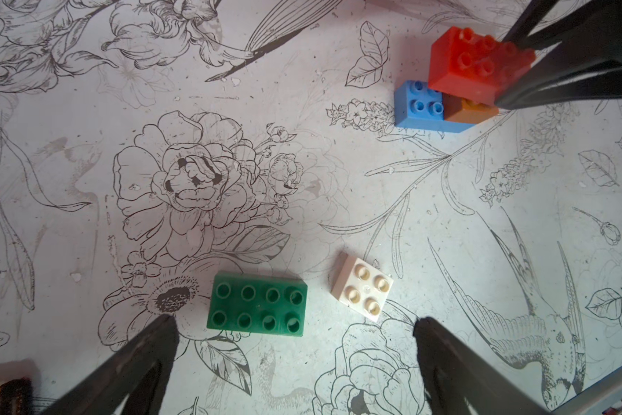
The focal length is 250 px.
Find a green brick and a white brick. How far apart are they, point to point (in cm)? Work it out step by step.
Green brick: at (258, 308), depth ≈ 16.5 cm
White brick: at (363, 291), depth ≈ 17.7 cm
Difference across the image ≈ 7.4 cm
Depth difference = 17.7 - 16.5 = 1.2 cm
Straight-line distance = √(difference across the image² + depth difference²) = √(7.4² + 1.2²) = 7.5 cm
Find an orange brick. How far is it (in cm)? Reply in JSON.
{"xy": [470, 112], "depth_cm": 19.2}
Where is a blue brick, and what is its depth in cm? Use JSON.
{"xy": [419, 105], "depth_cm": 20.2}
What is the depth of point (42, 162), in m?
0.177
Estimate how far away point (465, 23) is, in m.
0.247
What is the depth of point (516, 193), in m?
0.227
